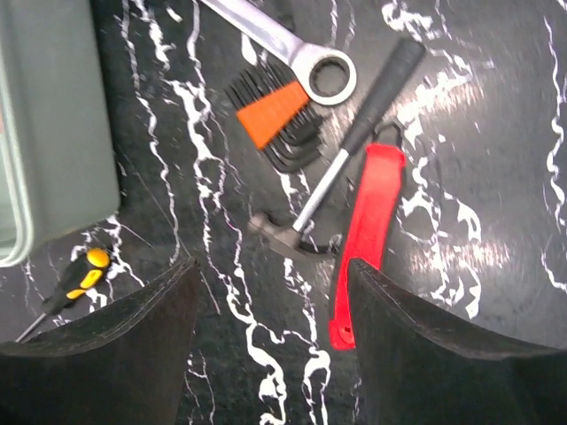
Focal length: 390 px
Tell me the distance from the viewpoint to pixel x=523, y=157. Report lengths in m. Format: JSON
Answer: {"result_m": 0.246}
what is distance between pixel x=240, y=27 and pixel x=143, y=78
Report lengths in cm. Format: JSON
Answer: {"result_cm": 8.7}
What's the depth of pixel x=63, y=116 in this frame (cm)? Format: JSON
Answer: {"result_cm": 24.5}
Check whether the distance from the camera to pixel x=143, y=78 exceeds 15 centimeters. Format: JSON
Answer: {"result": true}
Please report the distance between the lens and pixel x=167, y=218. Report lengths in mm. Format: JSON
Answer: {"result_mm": 308}
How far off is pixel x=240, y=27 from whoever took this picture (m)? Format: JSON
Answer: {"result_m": 0.270}
